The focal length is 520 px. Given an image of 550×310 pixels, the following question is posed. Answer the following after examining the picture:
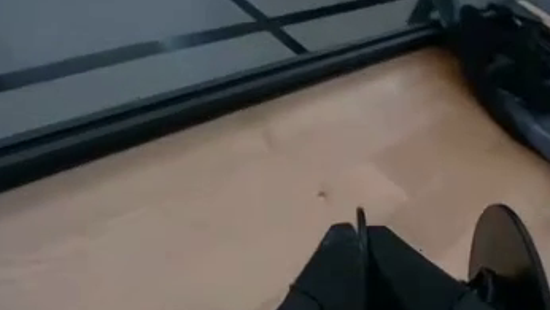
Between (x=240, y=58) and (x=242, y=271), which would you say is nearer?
(x=242, y=271)

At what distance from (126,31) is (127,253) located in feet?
5.280

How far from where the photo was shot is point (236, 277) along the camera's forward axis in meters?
0.279

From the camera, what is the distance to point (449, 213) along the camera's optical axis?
0.360m

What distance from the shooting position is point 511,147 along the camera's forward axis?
1.468 ft

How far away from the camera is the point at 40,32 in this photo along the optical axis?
1627 mm

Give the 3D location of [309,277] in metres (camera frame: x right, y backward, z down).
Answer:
(0.005, -0.079, 0.019)

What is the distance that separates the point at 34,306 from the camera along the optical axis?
9.52 inches

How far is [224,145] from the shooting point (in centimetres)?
35.0

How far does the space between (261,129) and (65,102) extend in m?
1.212

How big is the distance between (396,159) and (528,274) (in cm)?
27.5

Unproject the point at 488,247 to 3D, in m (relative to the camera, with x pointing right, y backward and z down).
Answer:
(0.058, -0.135, 0.025)

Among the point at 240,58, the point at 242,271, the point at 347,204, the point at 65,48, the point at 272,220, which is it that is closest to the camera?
the point at 242,271

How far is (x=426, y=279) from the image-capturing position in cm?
7.7

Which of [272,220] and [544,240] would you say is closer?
[272,220]

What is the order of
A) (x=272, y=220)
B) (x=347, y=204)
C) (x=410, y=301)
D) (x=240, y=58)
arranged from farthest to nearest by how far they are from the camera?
(x=240, y=58), (x=347, y=204), (x=272, y=220), (x=410, y=301)

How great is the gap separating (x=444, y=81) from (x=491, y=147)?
0.303 ft

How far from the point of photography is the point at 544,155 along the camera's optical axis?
0.441 meters

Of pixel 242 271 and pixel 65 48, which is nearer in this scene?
pixel 242 271

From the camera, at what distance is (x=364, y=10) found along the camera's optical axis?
7.834 feet

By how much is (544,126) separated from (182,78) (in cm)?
133.3

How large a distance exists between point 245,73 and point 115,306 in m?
0.193

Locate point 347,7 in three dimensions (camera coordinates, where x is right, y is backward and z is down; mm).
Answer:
(336, -2346, -677)
